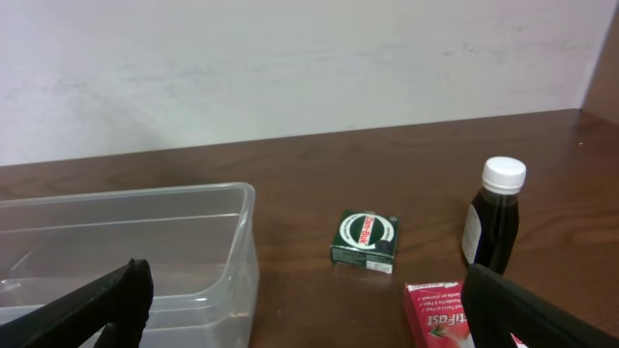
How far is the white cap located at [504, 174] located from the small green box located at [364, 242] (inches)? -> Roughly 5.4 inches
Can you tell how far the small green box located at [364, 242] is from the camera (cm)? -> Roughly 31.5 centimetres
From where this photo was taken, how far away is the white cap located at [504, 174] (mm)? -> Roughly 248 millimetres
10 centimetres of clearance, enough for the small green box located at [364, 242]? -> Yes
